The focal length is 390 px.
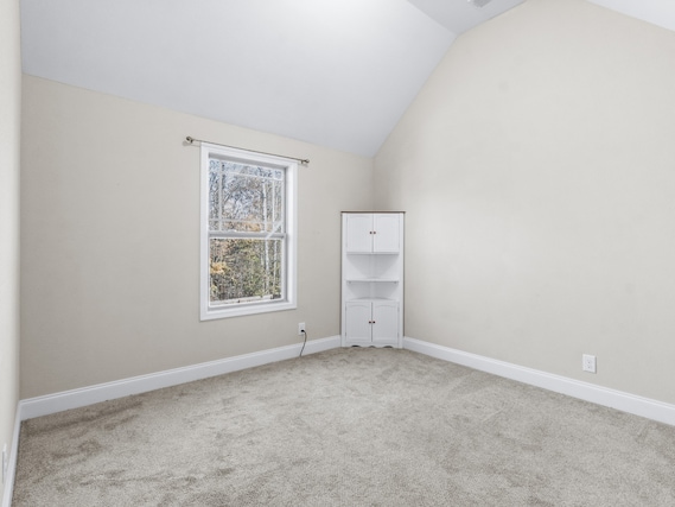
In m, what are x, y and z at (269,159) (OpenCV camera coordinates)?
(-0.69, -0.96, 4.03)

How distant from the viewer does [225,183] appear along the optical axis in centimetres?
385

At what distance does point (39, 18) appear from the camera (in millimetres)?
2554

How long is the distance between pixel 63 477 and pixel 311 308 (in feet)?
8.68

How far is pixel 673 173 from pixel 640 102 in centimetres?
57

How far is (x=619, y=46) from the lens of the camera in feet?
9.27

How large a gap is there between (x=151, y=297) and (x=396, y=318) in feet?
8.54

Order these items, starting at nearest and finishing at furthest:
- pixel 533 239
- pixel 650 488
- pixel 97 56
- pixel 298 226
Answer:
pixel 650 488 → pixel 97 56 → pixel 533 239 → pixel 298 226

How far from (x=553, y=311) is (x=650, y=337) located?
2.24ft

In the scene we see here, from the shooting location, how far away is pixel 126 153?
10.3 ft

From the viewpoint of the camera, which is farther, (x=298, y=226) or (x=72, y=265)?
(x=298, y=226)

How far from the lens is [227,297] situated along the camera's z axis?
391 centimetres

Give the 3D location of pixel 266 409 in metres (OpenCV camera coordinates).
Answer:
(-0.52, 1.14, 2.88)

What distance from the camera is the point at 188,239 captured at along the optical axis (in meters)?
3.48

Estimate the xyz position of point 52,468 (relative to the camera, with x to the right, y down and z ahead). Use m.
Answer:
(-1.51, 1.15, 2.14)

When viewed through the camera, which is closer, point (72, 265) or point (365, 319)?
point (72, 265)

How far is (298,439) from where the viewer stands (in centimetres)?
242

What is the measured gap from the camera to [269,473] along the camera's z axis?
6.80ft

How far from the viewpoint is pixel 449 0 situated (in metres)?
3.43

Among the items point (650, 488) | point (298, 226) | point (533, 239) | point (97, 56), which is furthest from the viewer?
point (298, 226)

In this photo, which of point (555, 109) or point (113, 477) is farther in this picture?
point (555, 109)

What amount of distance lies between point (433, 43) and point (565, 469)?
3.80 metres

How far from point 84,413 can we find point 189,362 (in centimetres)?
85
